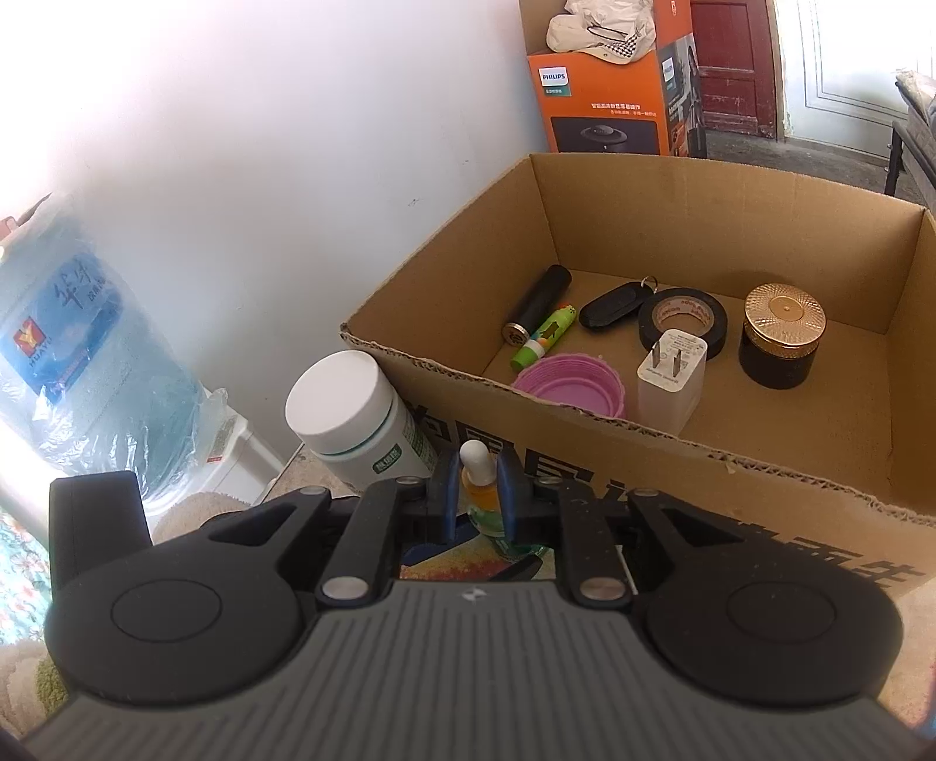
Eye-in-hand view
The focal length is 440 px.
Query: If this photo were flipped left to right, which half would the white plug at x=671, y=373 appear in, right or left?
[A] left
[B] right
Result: [A]
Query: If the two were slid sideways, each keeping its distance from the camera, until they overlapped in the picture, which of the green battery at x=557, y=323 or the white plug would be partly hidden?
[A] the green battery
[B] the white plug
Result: [A]
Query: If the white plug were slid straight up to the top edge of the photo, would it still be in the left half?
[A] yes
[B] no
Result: [B]
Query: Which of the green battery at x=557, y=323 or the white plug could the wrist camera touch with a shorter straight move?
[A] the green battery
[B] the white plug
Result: [B]
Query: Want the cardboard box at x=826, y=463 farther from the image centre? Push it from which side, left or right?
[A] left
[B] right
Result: [A]
